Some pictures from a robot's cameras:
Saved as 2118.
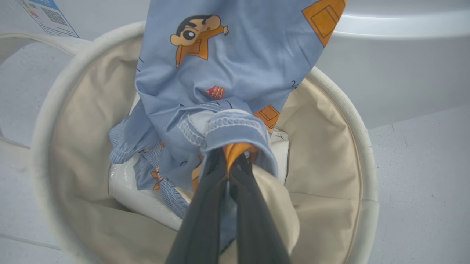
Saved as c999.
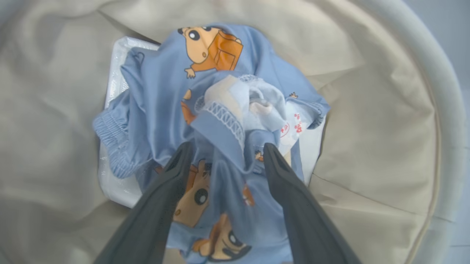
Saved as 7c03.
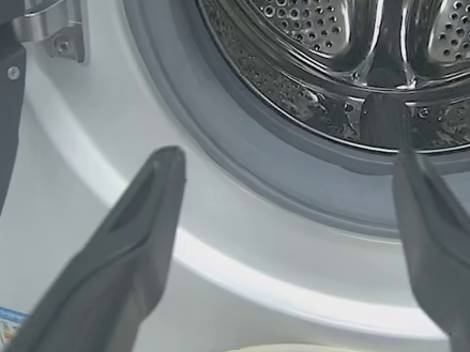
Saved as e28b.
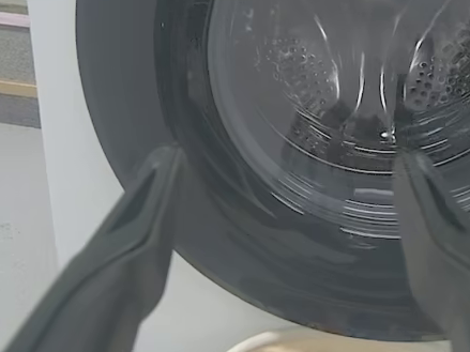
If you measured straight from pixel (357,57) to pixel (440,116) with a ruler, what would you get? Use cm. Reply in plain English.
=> In the real scene, pixel (357,57) and pixel (440,116) are separated by 9.0 cm, point to point.
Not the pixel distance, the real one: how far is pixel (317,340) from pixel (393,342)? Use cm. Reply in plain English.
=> The real-world distance between pixel (317,340) and pixel (393,342) is approximately 8.2 cm.
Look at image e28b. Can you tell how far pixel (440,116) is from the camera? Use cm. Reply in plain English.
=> The estimated depth of pixel (440,116) from the camera is 43.6 cm.
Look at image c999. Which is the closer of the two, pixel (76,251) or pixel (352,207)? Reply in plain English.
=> Measured from the camera, the closer of pixel (76,251) and pixel (352,207) is pixel (76,251).
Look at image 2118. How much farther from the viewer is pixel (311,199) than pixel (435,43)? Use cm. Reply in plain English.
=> How much farther pixel (311,199) is than pixel (435,43) from the camera: 6.5 cm.
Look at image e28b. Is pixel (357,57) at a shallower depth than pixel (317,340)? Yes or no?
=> Yes
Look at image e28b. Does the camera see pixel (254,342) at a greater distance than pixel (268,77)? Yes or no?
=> Yes
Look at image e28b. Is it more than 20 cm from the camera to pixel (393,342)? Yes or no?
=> Yes
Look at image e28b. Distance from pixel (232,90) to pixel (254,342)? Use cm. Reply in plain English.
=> The Euclidean distance from pixel (254,342) to pixel (232,90) measures 24.4 cm.
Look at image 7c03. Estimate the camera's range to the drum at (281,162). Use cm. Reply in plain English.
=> The camera sees the drum at (281,162) at a depth of 36.5 cm.
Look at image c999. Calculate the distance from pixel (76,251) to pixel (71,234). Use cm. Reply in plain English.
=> The straight-line distance between pixel (76,251) and pixel (71,234) is 1.4 cm.
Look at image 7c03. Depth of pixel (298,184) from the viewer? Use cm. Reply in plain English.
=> Measured from the camera, pixel (298,184) is 35.8 cm away.
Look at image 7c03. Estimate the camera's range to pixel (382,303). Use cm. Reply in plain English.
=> In camera coordinates, pixel (382,303) has a depth of 40.6 cm.
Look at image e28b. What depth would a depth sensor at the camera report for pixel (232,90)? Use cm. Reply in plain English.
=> In camera coordinates, pixel (232,90) has a depth of 45.5 cm.
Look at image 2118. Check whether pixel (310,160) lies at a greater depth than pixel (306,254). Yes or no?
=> Yes
